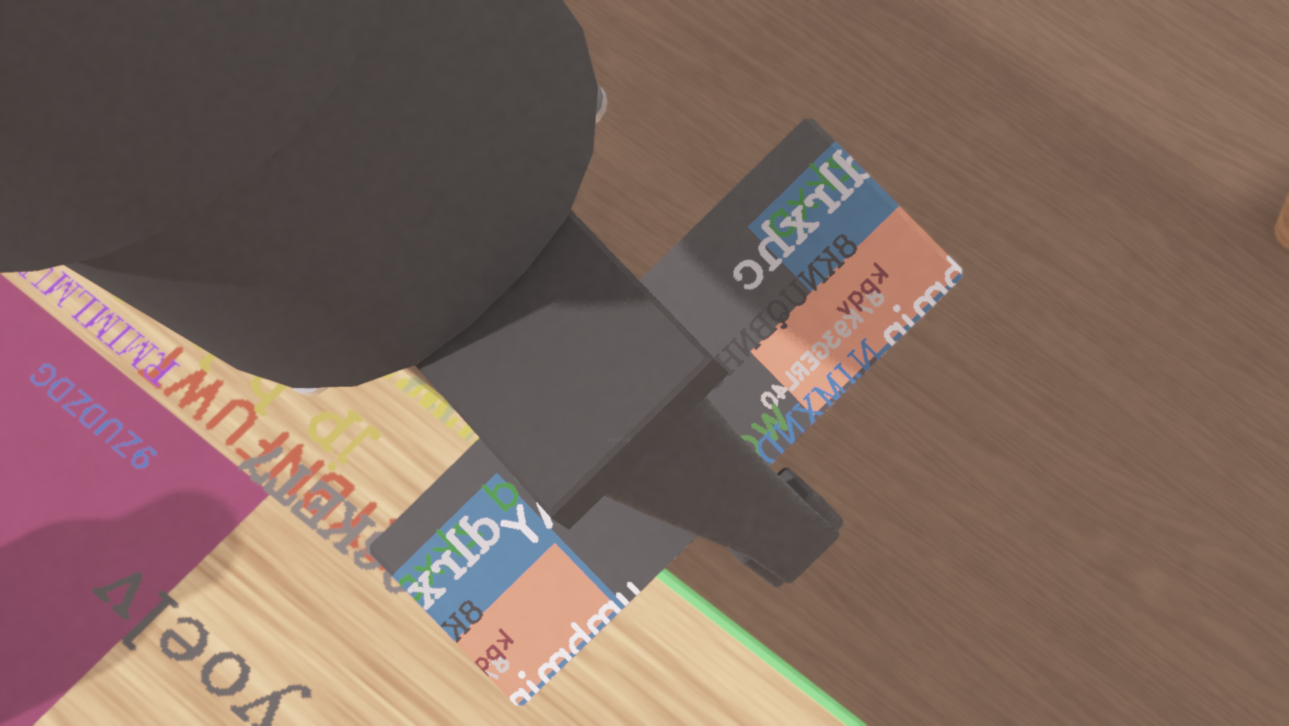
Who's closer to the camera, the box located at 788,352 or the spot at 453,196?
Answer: spot at 453,196
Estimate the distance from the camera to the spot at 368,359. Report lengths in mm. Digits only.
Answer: 254
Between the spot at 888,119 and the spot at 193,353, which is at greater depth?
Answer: spot at 888,119
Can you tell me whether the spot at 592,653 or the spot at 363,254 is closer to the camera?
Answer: spot at 363,254
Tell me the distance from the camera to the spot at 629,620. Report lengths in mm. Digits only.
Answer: 726
